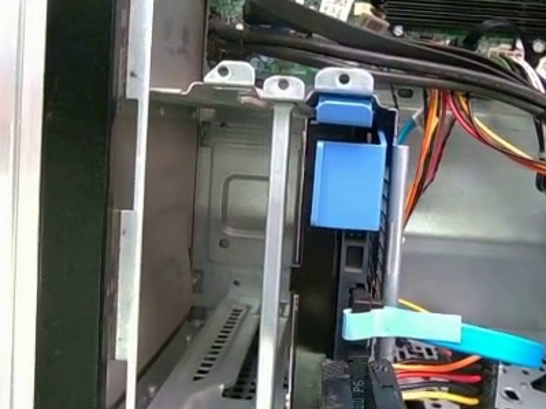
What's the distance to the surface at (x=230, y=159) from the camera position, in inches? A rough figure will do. 13
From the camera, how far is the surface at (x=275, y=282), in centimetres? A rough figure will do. 17
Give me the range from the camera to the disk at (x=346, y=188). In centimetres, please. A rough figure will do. 16
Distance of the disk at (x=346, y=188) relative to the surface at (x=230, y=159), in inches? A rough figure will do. 7
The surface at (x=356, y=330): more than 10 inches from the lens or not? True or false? false
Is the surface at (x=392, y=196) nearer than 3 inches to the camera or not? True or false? false
